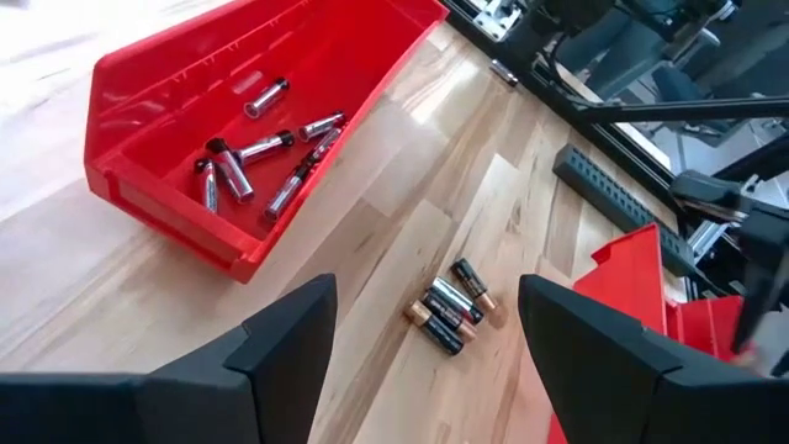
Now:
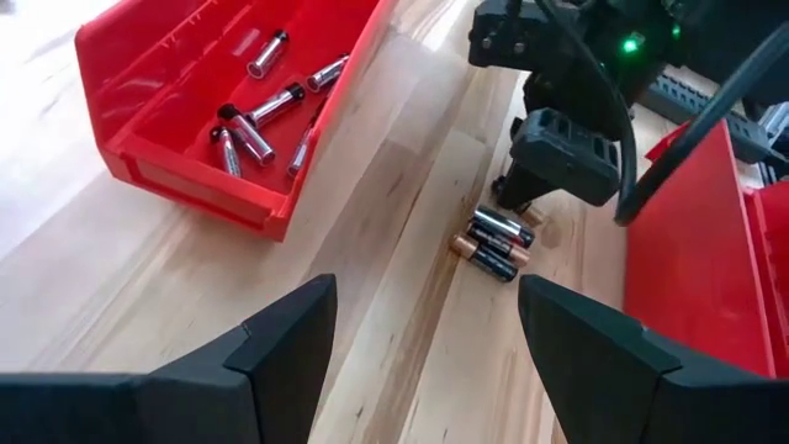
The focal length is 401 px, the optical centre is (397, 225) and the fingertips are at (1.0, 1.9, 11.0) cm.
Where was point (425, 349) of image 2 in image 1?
[364, 412]
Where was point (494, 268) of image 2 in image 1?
[442, 340]
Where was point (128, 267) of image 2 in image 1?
[84, 280]
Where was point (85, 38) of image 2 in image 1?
[106, 66]
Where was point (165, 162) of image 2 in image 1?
[145, 184]
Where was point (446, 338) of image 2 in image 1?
[387, 401]
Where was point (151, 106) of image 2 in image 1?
[146, 131]
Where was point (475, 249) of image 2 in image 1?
[427, 318]
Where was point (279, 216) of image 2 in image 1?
[250, 260]
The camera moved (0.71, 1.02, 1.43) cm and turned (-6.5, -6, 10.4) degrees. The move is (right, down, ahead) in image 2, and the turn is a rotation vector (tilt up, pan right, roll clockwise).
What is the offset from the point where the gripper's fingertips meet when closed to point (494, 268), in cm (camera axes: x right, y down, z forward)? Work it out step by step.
In image 1: (442, 340)
Lens distortion: small, but the shift is too small to rely on once the turn is undone
Depth by eye: about 27.6 cm
Right of the camera = (x - centre x) * depth / focal length = (494 - 397) * 27.6 / 401 = 6.7 cm
Down from the camera = (y - centre y) * depth / focal length = (268 - 225) * 27.6 / 401 = 3.0 cm
Offset = (right, down, depth) - fingertips = (6.7, 3.0, 27.6) - (1.0, 1.9, 11.0) = (5.7, 1.1, 16.6) cm
Is that point where the fingertips would close? no
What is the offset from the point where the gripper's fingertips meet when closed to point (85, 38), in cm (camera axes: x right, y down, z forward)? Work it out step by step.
In image 1: (106, 66)
Lens distortion: small
Without the rotation = (106, 66) rotated by (6.5, 6, -10.4) degrees = (128, 76)
Shift in x = 128 - 85 = 43 px
Pixels from centre = 128 - 397 = -269 px
Depth = (focal length * move right - pixels from centre * move ahead) / shift = (401 * 0.71 - (-269) * 1.43) / 43 = (284.71 - (-384.67)) / 43 = 669.38 / 43 = 15.6 cm
Right of the camera: about -12.3 cm
Down from the camera: about -7.4 cm
Offset = (right, down, depth) - fingertips = (-12.3, -7.4, 15.6) - (1.0, 1.9, 11.0) = (-13.3, -9.3, 4.6) cm
Is that point where the fingertips would close? no
